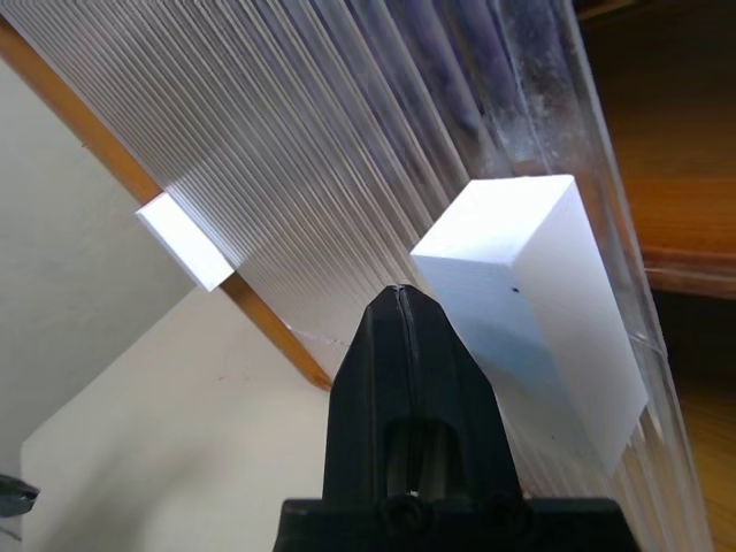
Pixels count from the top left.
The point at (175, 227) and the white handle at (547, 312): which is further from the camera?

That would be the point at (175, 227).

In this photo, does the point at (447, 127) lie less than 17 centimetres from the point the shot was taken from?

yes

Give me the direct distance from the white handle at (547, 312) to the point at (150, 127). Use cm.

Close to 16.5 centimetres.

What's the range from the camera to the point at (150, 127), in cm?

Looks like 17.5 centimetres.

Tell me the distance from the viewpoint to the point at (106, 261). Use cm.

I'd estimate 80.4 centimetres.

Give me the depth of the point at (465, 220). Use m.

Estimated at 0.079 metres.

